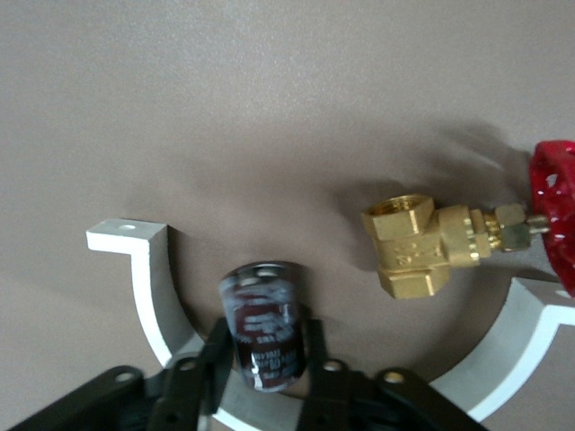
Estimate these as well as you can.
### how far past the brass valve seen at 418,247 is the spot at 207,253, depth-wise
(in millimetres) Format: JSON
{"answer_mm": 34}

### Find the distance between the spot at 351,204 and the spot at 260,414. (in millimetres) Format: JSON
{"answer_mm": 104}

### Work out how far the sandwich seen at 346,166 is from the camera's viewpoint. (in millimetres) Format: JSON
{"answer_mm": null}

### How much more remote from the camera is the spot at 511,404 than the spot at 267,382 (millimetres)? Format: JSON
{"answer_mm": 25}

